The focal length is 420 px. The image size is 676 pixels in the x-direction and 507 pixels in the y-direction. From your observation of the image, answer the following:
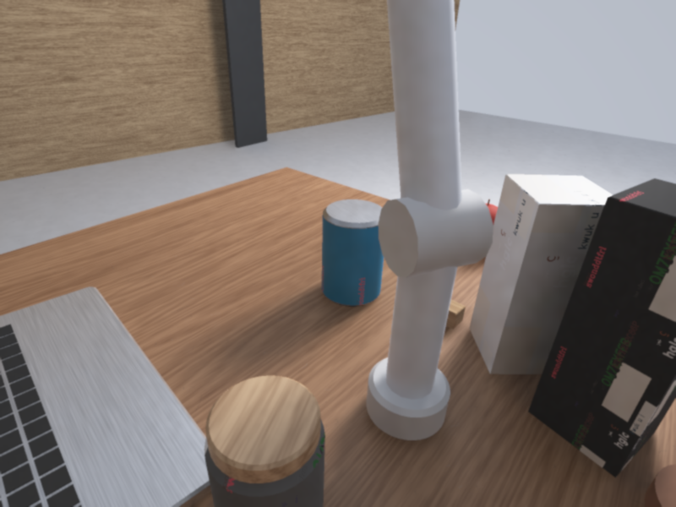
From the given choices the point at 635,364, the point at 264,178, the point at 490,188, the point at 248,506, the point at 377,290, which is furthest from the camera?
the point at 490,188

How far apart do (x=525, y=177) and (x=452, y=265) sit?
0.152 meters

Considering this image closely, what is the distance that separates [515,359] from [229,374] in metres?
0.273

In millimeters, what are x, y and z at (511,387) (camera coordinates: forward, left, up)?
(396, -164, -127)

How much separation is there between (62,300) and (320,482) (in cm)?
37.9

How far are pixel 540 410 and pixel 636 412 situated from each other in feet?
0.258

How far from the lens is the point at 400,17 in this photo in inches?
9.70

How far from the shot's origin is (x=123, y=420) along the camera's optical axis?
33.6cm

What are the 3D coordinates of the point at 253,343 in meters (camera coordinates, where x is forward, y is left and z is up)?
(0.437, 0.088, -0.094)

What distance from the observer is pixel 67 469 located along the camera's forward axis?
29.8 cm

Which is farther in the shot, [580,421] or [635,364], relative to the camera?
[580,421]

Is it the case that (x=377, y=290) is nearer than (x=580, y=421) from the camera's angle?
No

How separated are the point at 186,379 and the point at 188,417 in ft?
0.186

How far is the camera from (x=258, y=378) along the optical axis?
27.0cm

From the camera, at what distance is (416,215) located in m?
0.254

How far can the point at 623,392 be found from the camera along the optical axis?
0.297m

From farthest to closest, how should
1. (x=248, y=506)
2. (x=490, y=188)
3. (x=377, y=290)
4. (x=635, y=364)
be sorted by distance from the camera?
(x=490, y=188) → (x=377, y=290) → (x=635, y=364) → (x=248, y=506)

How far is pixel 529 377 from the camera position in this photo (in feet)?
1.338

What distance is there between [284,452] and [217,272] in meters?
0.364

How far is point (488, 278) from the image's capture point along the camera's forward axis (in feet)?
1.366

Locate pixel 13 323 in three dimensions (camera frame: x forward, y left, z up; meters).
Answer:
(0.435, 0.337, -0.072)

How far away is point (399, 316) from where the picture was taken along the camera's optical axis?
12.12 inches
